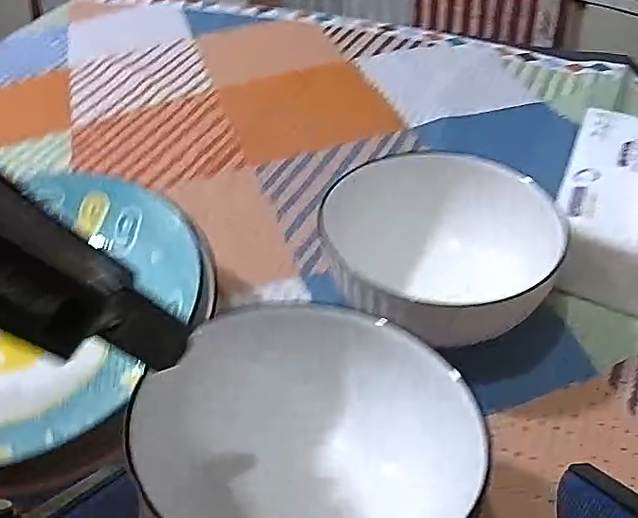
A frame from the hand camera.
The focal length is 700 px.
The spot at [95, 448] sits 0.262 m from the camera.
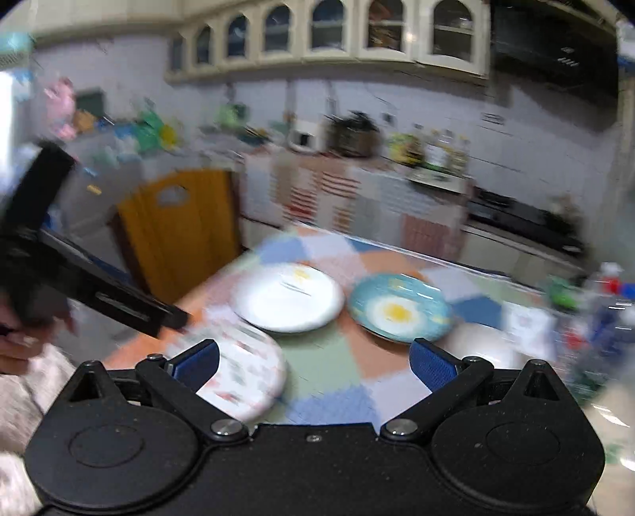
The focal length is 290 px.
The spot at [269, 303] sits 0.577 m from the camera.
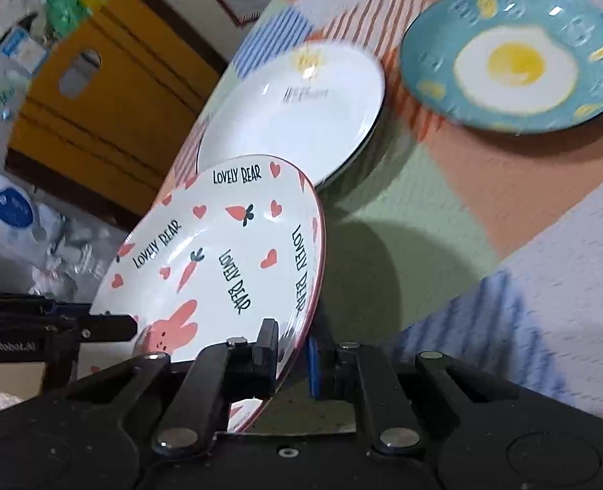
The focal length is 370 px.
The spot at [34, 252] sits 1.315 m from the camera.
